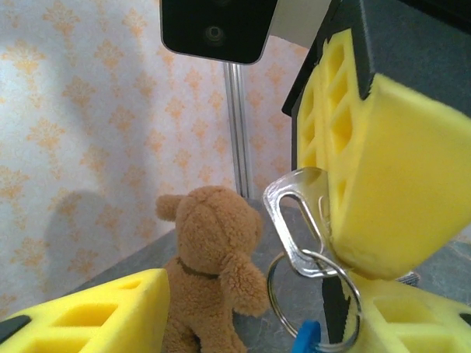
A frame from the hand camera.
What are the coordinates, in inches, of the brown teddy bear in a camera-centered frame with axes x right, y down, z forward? [-1.5, 5.5, 15.0]
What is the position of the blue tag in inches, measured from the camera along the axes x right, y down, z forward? [0.6, 1.6, 2.9]
